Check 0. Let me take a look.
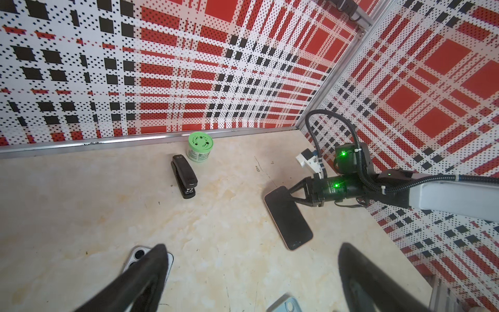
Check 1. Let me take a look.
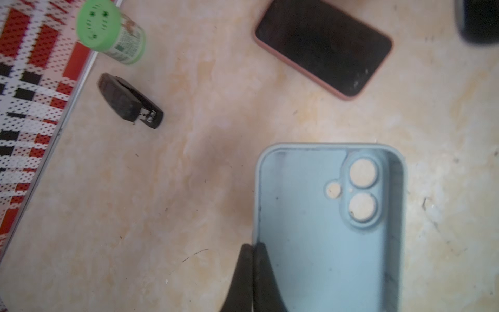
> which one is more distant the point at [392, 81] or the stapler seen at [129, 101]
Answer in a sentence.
The stapler seen at [129, 101] is deeper.
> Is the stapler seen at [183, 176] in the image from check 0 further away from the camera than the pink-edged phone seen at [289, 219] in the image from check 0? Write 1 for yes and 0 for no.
0
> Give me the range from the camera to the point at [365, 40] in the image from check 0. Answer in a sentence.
That's 663 millimetres.
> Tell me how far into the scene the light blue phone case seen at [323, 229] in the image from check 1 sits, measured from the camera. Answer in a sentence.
The camera is 103 millimetres from the light blue phone case seen at [323, 229] in the image from check 1.
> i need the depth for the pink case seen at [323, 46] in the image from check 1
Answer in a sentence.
I'd say 202 millimetres.
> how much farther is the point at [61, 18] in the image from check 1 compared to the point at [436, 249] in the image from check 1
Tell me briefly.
Approximately 117 millimetres.
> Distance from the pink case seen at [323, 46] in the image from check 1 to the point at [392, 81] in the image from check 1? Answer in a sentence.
They're about 83 millimetres apart.
